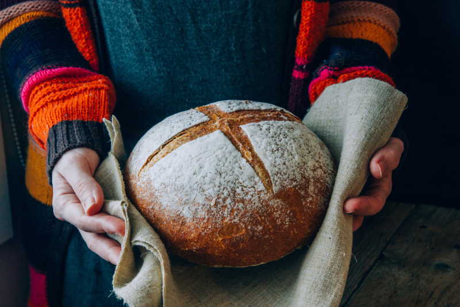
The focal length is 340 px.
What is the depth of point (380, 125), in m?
0.417
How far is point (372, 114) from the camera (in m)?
0.420
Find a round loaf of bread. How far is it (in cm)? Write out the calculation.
Pixel: (231, 183)
Opposite edges: (124, 176), (331, 187)
Size in pixels = √((331 - 124)² + (187 - 176)²) = 207 px
True size ≈ 23.5 cm
Distance = focal length × true size / size in pixels = 340 × 23.5 / 207 = 38.6 cm
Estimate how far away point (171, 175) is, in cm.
38.4
